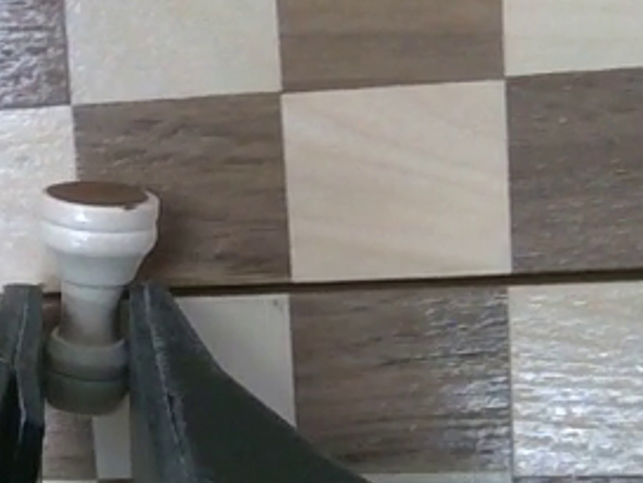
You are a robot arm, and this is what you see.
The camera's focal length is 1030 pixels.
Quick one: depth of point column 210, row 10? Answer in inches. Roughly 5.7 in.
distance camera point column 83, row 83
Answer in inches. Estimated at 5.8 in.
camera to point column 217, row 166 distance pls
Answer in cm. 14.9 cm or so.
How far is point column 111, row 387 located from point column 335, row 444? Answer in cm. It's about 3.6 cm.
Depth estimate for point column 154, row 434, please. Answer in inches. 3.7 in, roughly.
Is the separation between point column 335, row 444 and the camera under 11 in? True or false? True.
